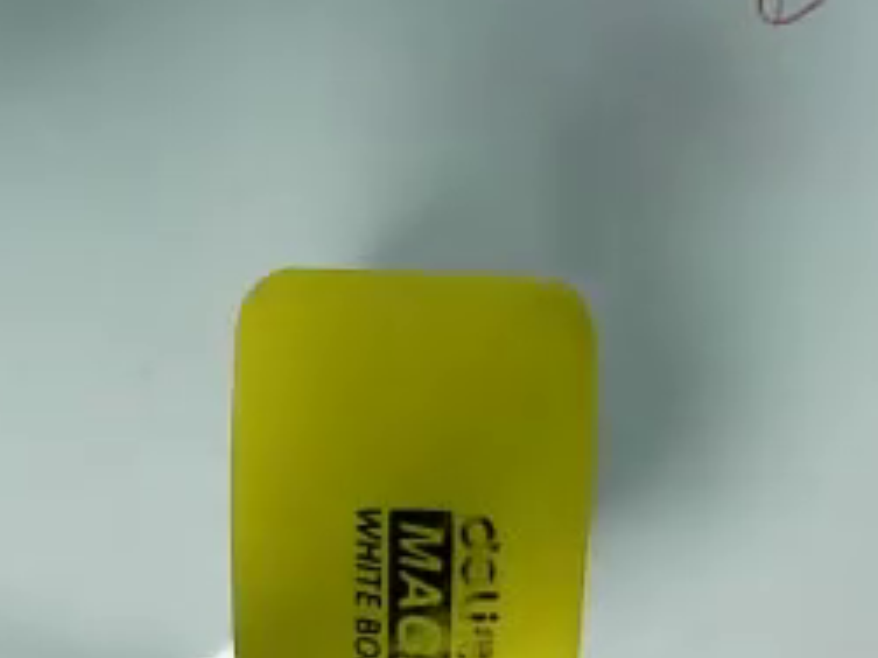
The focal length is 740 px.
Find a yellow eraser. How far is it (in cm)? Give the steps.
Pixel: (418, 407)
Edge pixels: (236, 623), (578, 623)
Size in the image = 578 - 236 = 342 px
Physical size ≈ 4.3 cm
Distance from the camera = focal length × physical size / size in the image = 740 × 4.3 / 342 = 9.3 cm
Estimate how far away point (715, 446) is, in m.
0.186
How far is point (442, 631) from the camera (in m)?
0.087
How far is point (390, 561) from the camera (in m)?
0.087
